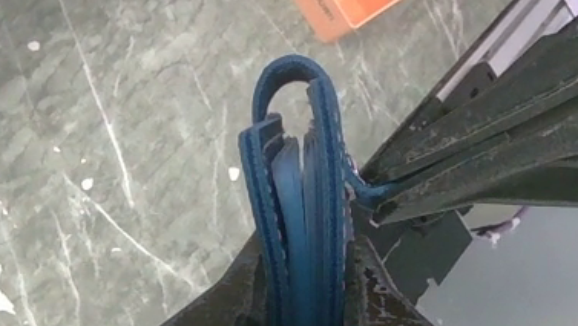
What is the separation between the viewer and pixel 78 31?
0.46m

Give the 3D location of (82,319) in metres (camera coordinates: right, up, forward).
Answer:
(-0.128, -0.098, 0.427)

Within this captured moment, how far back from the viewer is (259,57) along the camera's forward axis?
0.53m

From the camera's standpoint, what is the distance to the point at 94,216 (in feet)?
1.45

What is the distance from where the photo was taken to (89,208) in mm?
442

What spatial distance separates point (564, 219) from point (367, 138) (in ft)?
0.94

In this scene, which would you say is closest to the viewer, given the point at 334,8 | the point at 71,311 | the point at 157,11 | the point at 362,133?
the point at 71,311

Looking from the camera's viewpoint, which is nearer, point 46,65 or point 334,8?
point 46,65

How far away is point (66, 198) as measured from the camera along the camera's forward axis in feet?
1.43

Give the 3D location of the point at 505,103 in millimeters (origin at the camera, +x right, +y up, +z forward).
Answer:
(44, 12, 132)

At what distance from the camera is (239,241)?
495 millimetres

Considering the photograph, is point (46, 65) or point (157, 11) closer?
point (46, 65)

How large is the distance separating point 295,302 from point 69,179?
36.7 cm

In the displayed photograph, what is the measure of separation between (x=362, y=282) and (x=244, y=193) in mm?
398

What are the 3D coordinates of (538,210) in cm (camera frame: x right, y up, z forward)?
(26.6, -5.1, 68.4)

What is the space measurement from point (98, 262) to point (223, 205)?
97 mm

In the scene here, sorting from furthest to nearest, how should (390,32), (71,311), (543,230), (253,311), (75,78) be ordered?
1. (543,230)
2. (390,32)
3. (75,78)
4. (71,311)
5. (253,311)

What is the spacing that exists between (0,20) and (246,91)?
176 mm

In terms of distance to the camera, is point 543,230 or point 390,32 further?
point 543,230

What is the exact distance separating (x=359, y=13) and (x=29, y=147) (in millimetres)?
286

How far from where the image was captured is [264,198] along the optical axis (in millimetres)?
107

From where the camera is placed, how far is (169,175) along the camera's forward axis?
475mm

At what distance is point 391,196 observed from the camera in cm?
14.1
